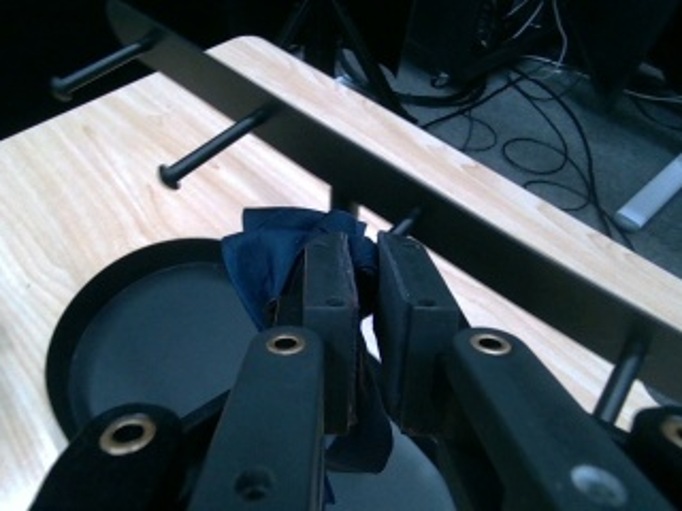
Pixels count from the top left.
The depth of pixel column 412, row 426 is 3.3 inches.
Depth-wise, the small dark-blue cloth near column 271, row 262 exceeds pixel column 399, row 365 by 2.6 inches.
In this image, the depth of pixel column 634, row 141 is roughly 57.2 inches.
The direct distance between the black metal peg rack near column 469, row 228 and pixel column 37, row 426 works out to 11.2 inches.
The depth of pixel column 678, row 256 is 47.0 inches.
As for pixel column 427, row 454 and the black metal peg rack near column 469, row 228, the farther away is pixel column 427, row 454.
